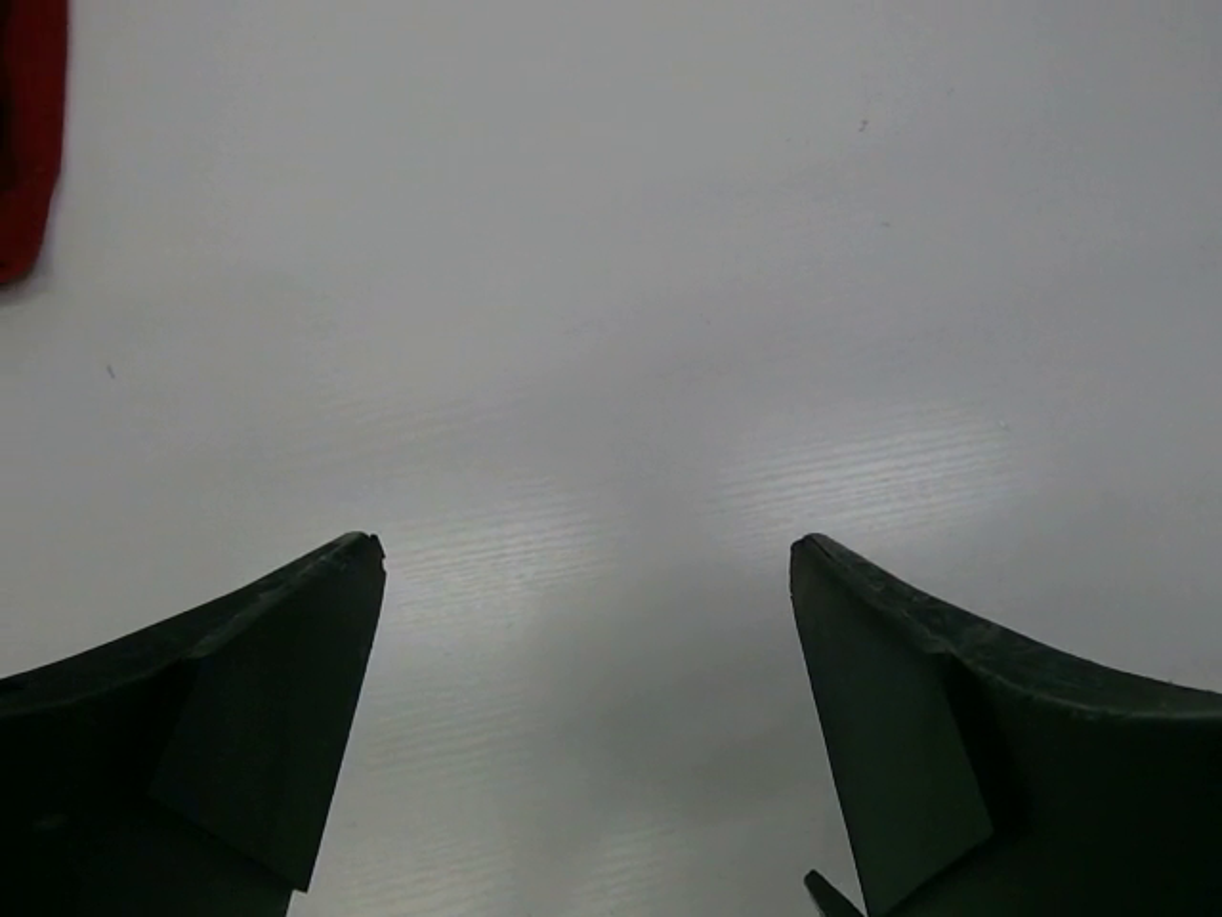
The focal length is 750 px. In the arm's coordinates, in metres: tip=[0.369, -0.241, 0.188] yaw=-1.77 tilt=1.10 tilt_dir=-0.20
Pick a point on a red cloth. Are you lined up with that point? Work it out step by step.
Red cloth: at (41, 94)
Spot straight below the gripper: (604, 590)
Error right in the picture ≈ -0.270 m
Error up in the picture ≈ 0.234 m
Picture right, in the arm's axes = (cos(yaw), sin(yaw)) = (cos(-1.77), sin(-1.77)) = (-0.198, -0.980)
Picture up, in the arm's axes = (-sin(yaw), cos(yaw)) = (0.980, -0.198)
Move = error right · picture right + error up · picture up = -0.270 · (-0.198, -0.980) + 0.234 · (0.980, -0.198) = (0.283, 0.218) m
Goal = tip + move = (0.369, -0.241) + (0.283, 0.218) = (0.652, -0.023) m
Length of the move = √(0.283² + 0.218²) = 0.357 m
Lined up (within 0.02 m)? 0.357 ≥ 0.02, so no
